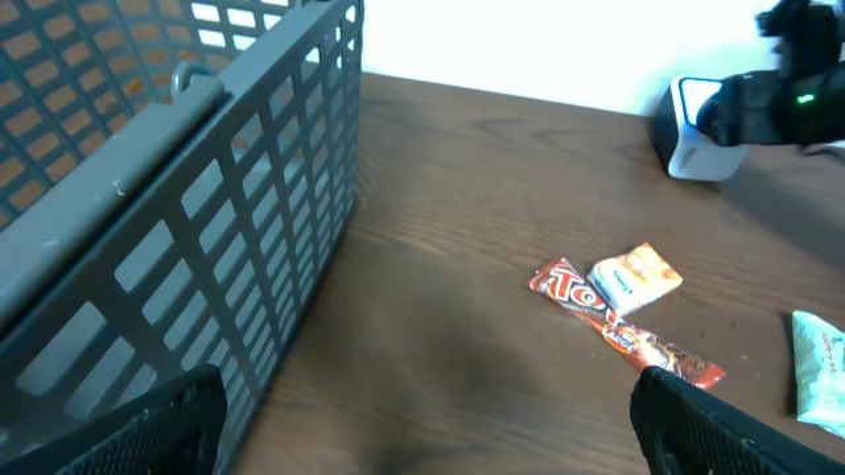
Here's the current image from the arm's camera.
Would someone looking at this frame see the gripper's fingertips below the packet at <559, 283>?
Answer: yes
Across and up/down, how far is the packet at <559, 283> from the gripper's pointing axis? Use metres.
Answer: right: 0.128 and down: 0.147
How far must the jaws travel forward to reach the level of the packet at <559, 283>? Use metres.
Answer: 0.279
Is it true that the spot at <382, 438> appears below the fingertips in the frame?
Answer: yes
